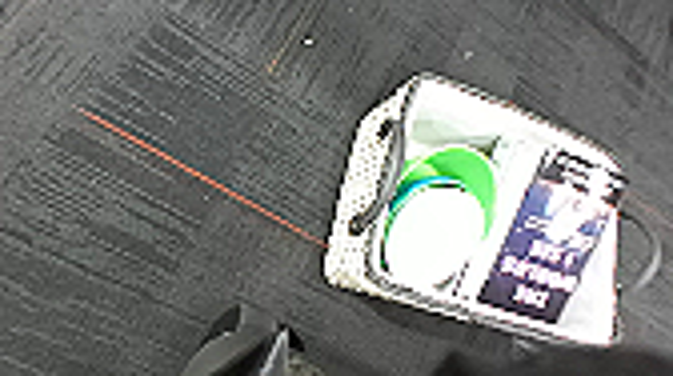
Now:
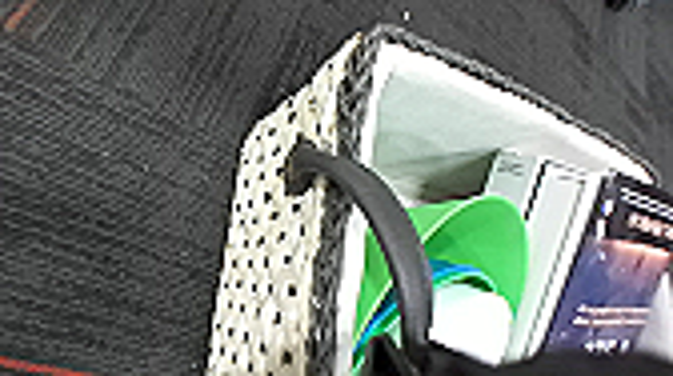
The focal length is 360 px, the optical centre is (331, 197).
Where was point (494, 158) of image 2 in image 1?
[500, 144]
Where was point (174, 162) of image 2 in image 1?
[327, 135]
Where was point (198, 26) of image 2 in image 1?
[342, 68]
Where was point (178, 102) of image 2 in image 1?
[331, 106]
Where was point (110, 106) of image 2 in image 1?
[302, 108]
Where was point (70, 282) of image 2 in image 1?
[283, 182]
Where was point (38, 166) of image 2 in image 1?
[275, 132]
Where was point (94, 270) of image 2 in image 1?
[292, 179]
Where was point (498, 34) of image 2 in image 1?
[545, 64]
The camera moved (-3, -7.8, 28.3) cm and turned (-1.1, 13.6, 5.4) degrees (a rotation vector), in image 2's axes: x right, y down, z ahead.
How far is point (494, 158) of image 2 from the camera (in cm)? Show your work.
In image 1: (500, 144)
Lens distortion: small
Without the rotation = (500, 144) rotated by (1.1, -13.6, -5.4) degrees = (400, 130)
Disparity in x = 400 - 494 = -94 px
Pixels from centre = 400 - 331 = 69 px
Depth = (focal length · move right - pixels from centre · move ahead) / disparity = (360 · (-3) - 69 · 28.3) / (-94) = (-1080 - 1952.7) / (-94) = -3032.7 / (-94) = 32.3 cm
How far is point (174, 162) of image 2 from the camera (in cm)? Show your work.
In image 1: (327, 135)
Lens distortion: small
Without the rotation = (327, 135) rotated by (1.1, -13.6, -5.4) degrees = (233, 130)
Disparity in x = 233 - 174 = 59 px
Pixels from centre = 233 - 331 = -98 px
Depth = (focal length · move right - pixels from centre · move ahead) / disparity = (360 · (-3) - (-98) · 28.3) / 59 = (-1080 - (-2773.4)) / 59 = 1693.4 / 59 = 28.7 cm
